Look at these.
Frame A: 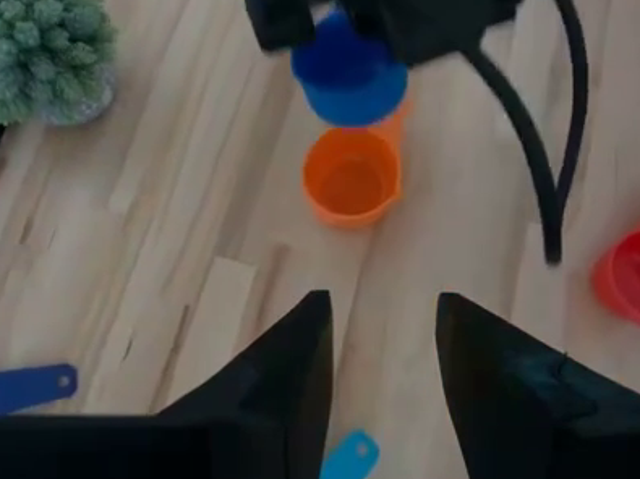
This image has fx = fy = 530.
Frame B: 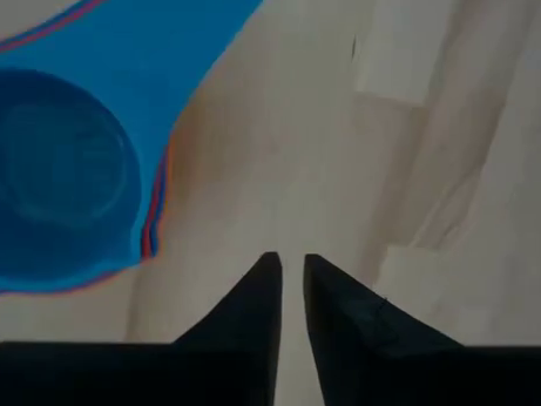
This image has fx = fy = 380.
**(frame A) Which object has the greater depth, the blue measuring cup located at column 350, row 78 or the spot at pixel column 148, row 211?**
The spot at pixel column 148, row 211 is deeper.

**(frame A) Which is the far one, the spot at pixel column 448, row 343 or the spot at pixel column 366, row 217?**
That would be the spot at pixel column 366, row 217.

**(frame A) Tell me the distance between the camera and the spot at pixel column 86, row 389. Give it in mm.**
474 millimeters.

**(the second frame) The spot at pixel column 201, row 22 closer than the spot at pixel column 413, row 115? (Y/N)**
Y.

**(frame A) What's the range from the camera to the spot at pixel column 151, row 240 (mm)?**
Roughly 504 millimeters from the viewpoint.

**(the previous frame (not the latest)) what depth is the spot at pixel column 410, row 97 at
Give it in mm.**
The camera is 519 millimeters from the spot at pixel column 410, row 97.

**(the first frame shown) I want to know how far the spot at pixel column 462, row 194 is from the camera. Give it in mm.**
491 millimeters or so.

